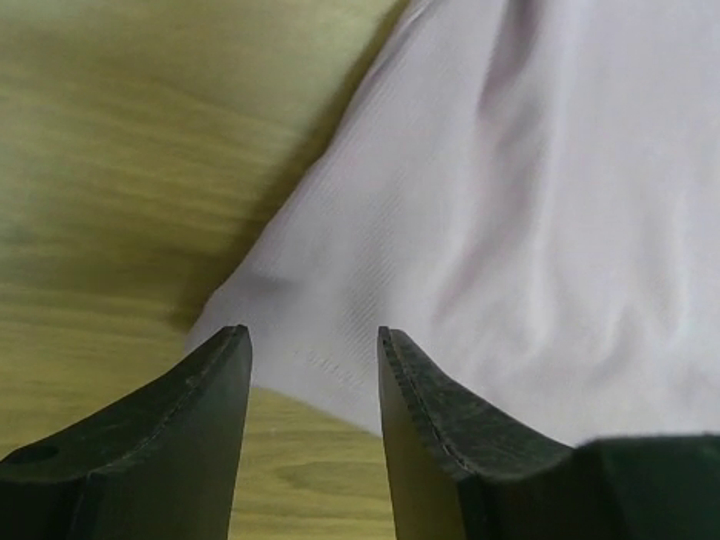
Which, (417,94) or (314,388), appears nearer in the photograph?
(417,94)

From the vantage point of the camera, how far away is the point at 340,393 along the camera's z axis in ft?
0.658

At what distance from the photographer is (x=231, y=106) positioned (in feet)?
0.508

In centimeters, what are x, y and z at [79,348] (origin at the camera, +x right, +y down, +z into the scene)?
(-7.8, 2.2, 16.4)

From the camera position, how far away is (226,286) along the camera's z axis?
0.173 metres

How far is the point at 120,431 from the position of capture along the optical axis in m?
0.081

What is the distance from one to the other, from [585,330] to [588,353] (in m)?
0.011

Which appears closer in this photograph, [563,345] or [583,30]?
[583,30]

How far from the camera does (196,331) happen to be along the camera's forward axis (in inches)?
6.85

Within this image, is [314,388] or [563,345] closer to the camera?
[314,388]

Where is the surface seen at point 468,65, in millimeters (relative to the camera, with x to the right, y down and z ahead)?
(31, -58, 173)

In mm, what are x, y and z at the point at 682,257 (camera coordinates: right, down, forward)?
(122, -5, 232)

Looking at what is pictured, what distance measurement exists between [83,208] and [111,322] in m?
0.033

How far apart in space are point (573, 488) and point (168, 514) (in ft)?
0.187

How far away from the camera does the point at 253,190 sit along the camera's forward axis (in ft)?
0.541

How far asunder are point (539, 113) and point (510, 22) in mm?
29

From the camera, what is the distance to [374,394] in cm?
20.6

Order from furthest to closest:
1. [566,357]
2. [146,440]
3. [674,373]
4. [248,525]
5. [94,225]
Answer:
[674,373] → [566,357] → [248,525] → [94,225] → [146,440]

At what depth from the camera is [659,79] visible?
19.8 centimetres

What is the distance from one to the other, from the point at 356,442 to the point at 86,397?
0.297 feet

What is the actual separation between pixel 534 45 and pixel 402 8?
0.143ft

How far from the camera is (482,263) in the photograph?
201 mm

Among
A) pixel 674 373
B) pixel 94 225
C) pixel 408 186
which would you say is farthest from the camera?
pixel 674 373
